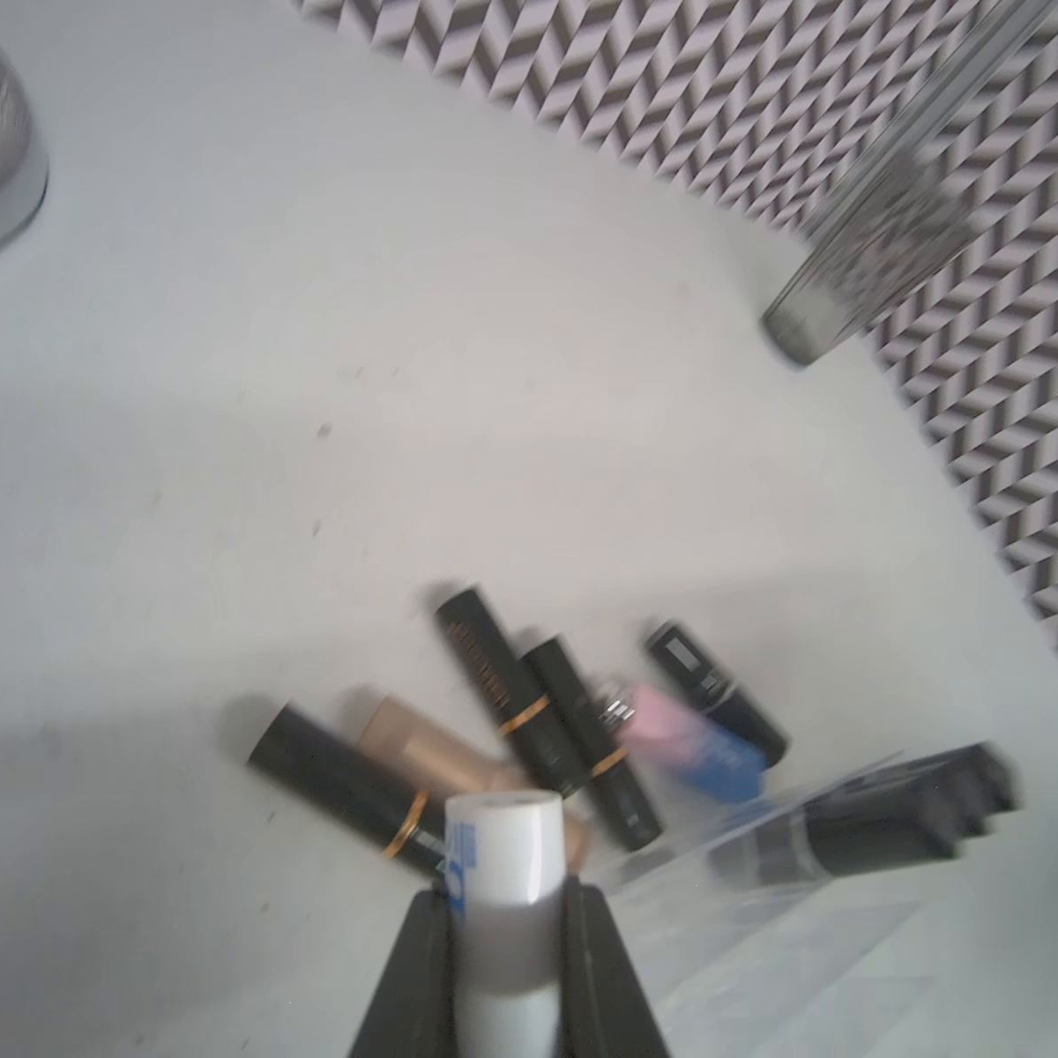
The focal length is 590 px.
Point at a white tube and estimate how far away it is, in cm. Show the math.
Position in the image: (506, 868)
Edges: (454, 924), (560, 924)
Span in pixels = 560 − 454 = 106 px
Physical span ≈ 1.6 cm
Depth = focal length × physical span / span in pixels = 590 × 1.6 / 106 = 8.9 cm
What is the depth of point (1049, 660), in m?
0.535
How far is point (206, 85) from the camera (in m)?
0.318
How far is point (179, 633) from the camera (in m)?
0.189
